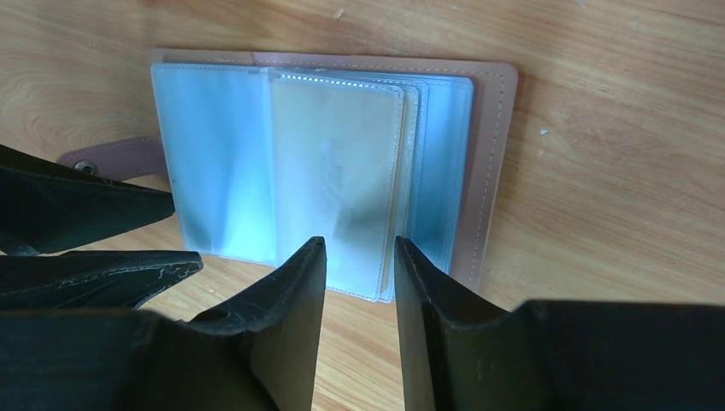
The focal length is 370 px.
> So how far away from us is the point at column 274, row 251 in this picture?
178 millimeters
> The point at column 344, row 318 vs the point at column 415, row 148: how much deeper into the scene is the first?
57 millimeters
> Let me know the depth of the point at column 712, row 274.
121 millimeters
> Tell me the distance from the viewpoint to the point at column 202, row 43.
159 millimeters
> What is the direct line distance between the point at column 712, row 274 and the point at column 202, row 43?
211 millimeters
> If I drew a straight line from the point at column 344, row 318 to the point at column 447, row 118, how long would it be?
117 millimeters
> Tell me which of the point at column 295, row 170 and the point at column 447, row 118 is more distant from the lens.
the point at column 295, row 170
> Please estimate how far the point at column 295, row 170 lies from the point at column 274, row 251.
46 millimeters
